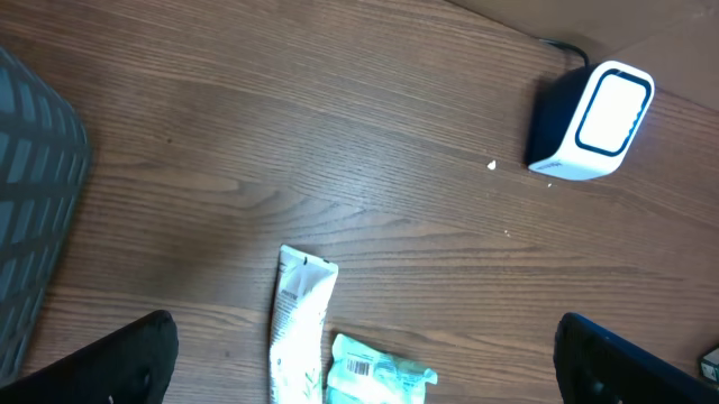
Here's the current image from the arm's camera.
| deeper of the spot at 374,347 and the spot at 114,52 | The spot at 374,347. |
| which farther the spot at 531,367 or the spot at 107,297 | The spot at 531,367. |
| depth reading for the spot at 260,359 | 367 mm. |
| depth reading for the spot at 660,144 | 517 mm. |
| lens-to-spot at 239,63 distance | 357 mm. |
